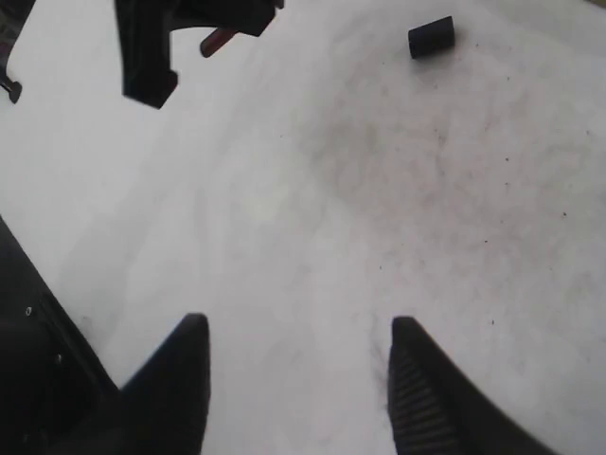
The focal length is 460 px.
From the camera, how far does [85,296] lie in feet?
1.470

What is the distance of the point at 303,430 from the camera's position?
325 millimetres

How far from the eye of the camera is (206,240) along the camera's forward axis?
39.4cm

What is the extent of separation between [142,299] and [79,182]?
0.153 metres

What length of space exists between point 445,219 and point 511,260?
0.047 m

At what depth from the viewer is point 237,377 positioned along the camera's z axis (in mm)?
356

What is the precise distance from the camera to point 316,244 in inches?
13.64

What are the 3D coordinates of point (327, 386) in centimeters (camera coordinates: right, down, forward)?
(1.4, 12.3, 32.4)

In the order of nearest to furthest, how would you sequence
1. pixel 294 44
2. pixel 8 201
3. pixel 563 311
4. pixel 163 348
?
1. pixel 163 348
2. pixel 563 311
3. pixel 294 44
4. pixel 8 201

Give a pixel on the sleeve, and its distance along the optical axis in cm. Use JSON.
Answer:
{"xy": [432, 36], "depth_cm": 32.6}

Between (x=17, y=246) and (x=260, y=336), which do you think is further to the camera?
(x=17, y=246)

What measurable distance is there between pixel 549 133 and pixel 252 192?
0.711 feet

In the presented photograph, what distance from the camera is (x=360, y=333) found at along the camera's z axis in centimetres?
32.0

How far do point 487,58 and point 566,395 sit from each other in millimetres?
211

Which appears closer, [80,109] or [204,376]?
[204,376]

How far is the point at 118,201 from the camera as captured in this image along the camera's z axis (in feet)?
1.482

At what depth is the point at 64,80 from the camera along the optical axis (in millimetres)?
526

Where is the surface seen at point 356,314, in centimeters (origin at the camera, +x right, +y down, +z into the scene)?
(3.4, 7.4, 32.3)
